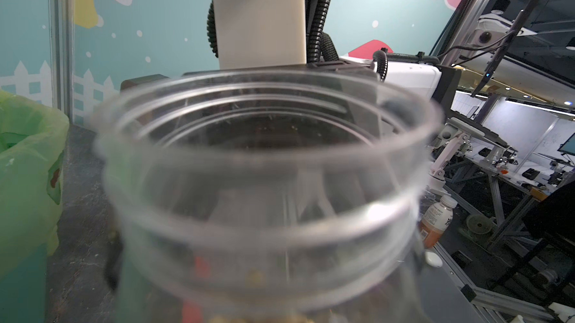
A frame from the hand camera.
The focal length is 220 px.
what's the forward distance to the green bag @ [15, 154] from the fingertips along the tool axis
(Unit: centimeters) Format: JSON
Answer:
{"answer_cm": 6.4}
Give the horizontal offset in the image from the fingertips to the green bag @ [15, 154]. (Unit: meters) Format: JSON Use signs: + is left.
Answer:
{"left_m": 0.170}
